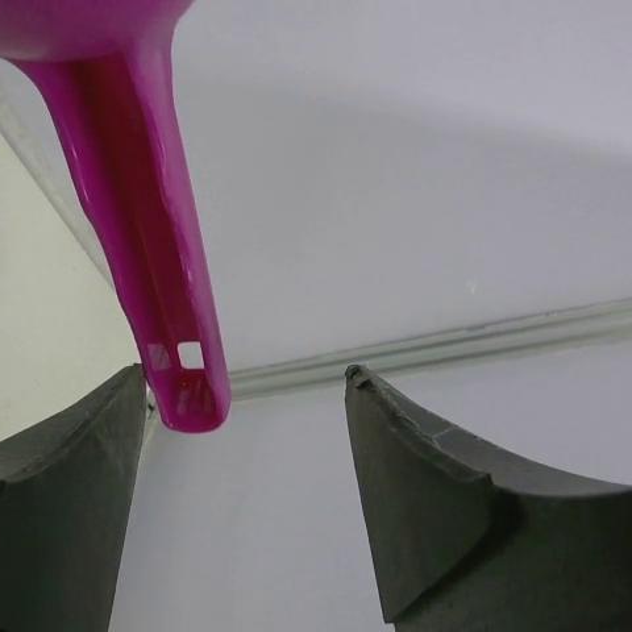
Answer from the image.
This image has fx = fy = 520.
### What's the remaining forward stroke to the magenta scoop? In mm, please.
10 mm

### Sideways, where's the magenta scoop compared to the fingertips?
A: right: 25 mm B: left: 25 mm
B: left: 25 mm

